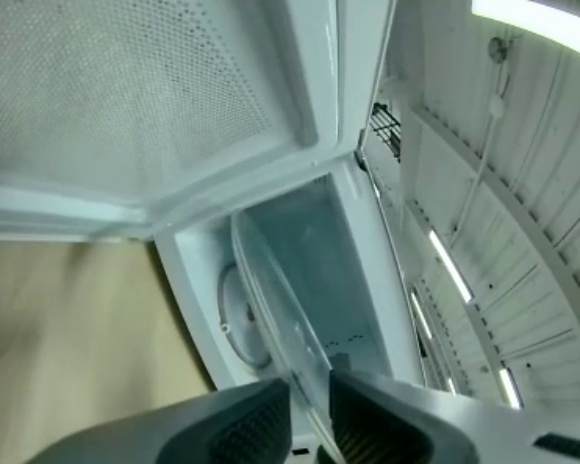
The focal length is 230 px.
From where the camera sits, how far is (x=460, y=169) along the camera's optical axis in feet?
8.81

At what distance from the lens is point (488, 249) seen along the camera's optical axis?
8.437ft

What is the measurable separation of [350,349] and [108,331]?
0.40 m

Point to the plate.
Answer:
(275, 303)

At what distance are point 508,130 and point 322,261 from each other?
2.60 meters

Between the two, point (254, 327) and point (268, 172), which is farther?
point (254, 327)

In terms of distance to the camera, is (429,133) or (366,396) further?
(429,133)

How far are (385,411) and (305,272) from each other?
44.4 centimetres

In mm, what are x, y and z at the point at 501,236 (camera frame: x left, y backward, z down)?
(-2550, -2246, -10)

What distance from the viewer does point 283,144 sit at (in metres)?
0.17

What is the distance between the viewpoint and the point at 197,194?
20.1 centimetres

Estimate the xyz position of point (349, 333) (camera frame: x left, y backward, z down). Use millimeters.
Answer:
(-131, -480, 225)

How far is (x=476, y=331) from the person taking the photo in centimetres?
294.3

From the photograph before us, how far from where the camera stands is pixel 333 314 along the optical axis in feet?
1.61

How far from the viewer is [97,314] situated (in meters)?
0.17

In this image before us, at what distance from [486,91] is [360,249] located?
9.378 ft

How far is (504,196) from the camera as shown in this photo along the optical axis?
194.4 cm

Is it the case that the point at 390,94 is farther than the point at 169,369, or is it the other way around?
the point at 390,94
